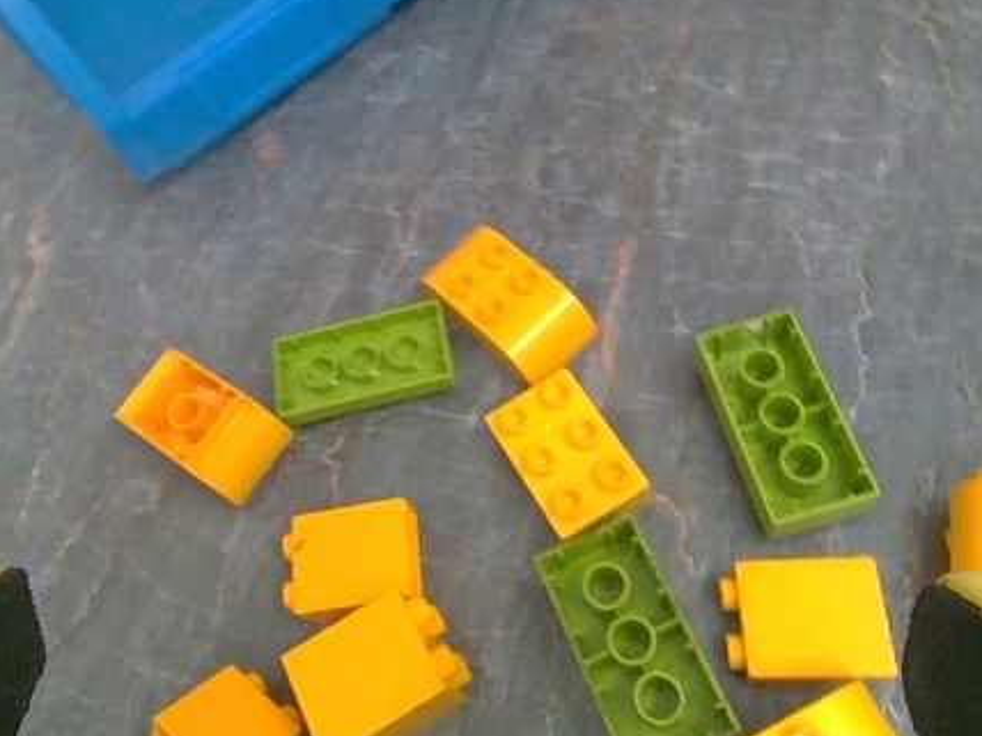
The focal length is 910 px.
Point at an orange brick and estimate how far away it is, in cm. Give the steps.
Pixel: (570, 450)
Edge pixels: (525, 390), (608, 517)
Span in the image = √((608 − 525)² + (517 − 390)²) = 152 px
True span ≈ 4.8 cm
Depth = focal length × true span ÷ span in the image = 910 × 4.8 ÷ 152 = 28.7 cm
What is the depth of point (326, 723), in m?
0.24
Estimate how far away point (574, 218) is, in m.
0.35
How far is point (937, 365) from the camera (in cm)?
29.1
